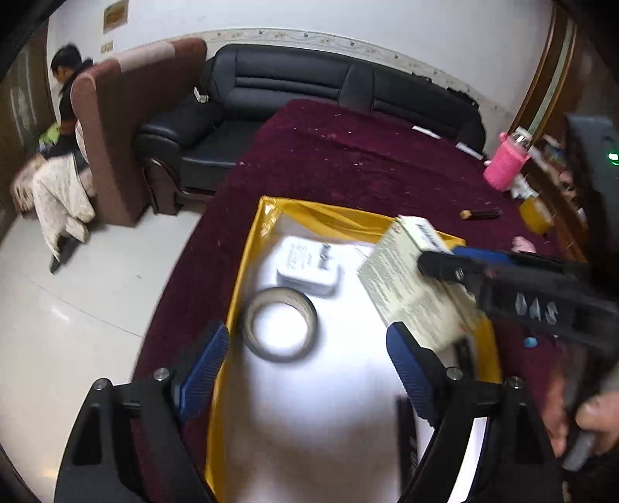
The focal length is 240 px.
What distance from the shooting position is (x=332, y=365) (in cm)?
17.1

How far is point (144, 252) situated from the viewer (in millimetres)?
1014

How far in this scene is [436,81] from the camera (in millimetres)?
1093

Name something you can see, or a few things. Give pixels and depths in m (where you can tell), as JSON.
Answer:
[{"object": "black tape roll", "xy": [281, 325], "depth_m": 0.183}, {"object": "yellow-rimmed white tray", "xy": [248, 279]}, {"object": "white medicine box", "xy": [410, 294], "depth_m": 0.168}, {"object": "white plug adapter", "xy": [308, 267], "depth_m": 0.194}]

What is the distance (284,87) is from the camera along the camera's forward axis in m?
1.07

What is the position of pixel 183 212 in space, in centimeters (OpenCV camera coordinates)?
(-70.7, -27.2, 120.0)

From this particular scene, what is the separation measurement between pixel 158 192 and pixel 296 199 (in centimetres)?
114.4

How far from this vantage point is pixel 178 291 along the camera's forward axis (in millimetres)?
182

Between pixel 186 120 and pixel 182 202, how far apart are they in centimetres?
44.2

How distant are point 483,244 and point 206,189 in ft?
3.55

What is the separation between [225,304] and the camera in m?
0.18

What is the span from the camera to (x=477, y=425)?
0.455ft

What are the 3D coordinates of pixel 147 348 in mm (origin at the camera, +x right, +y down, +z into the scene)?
(-129, 70, 149)

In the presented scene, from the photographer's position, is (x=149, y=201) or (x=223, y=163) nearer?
(x=223, y=163)

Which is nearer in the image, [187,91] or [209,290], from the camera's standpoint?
[209,290]

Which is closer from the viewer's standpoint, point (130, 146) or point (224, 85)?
point (130, 146)

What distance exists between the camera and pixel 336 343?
0.18m

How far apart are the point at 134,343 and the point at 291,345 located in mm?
964
